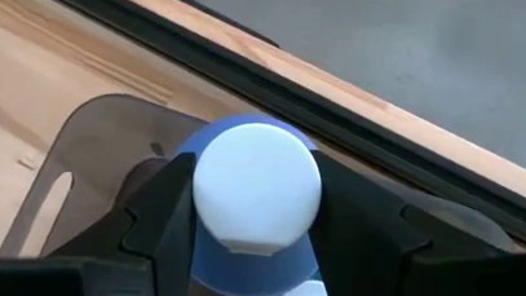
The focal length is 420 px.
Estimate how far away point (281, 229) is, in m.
0.09
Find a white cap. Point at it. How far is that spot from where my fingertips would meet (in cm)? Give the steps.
Where the fingertips would meet: pixel (256, 166), depth ~ 10.9 cm
White cap: pixel (256, 180), depth ~ 8.9 cm
Ahead = object depth - fingertip depth = 8.9 - 10.9 = -2.0 cm
Right of the fingertips ~ -0.2 cm
Down from the fingertips ~ 0.0 cm
Straight-line distance = sqrt(ahead**2 + right**2 + down**2) = sqrt((-2.0)**2 + (-0.2)**2 + 0.0**2) = 2.0 cm
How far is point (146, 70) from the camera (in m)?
0.29
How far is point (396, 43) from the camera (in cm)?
119.5
